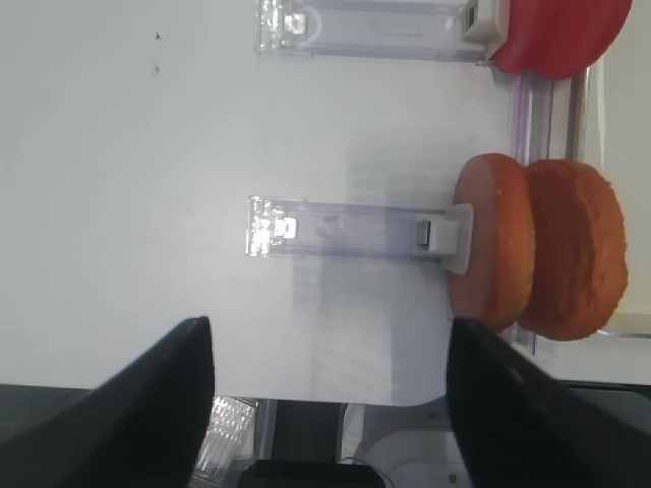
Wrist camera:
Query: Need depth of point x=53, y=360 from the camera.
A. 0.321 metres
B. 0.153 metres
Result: A
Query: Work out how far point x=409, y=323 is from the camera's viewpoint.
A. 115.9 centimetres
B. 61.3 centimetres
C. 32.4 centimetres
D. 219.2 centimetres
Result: C
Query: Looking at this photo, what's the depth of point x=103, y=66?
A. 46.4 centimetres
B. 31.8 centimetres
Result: B
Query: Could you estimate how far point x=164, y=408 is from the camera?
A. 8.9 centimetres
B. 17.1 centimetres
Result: A
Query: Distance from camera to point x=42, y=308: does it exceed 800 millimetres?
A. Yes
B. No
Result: B
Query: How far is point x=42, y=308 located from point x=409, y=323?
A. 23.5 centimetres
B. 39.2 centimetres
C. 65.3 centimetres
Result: A
